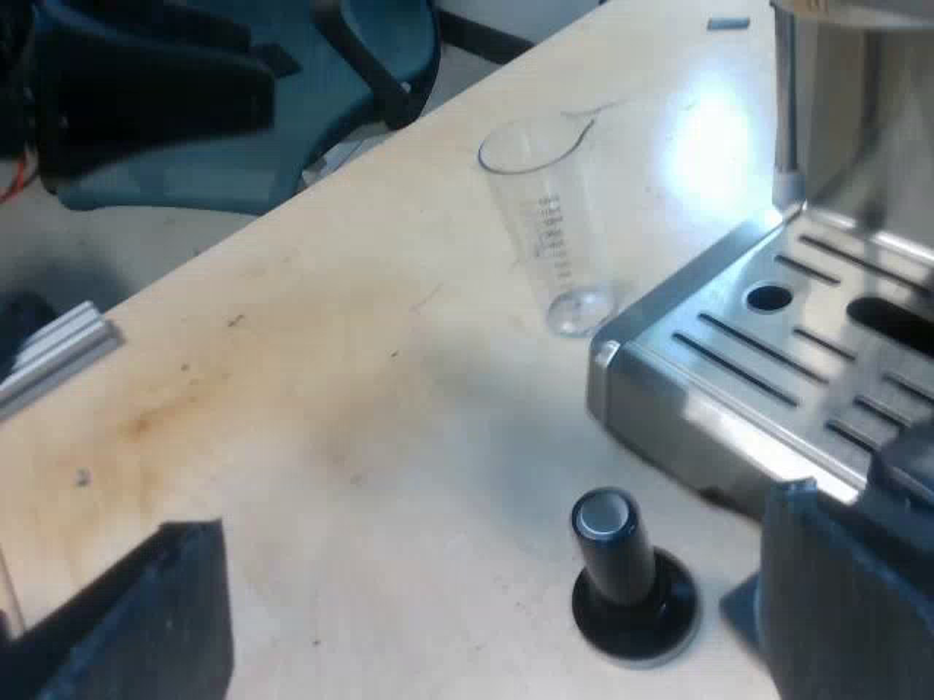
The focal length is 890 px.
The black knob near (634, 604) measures 1.7 inches across.
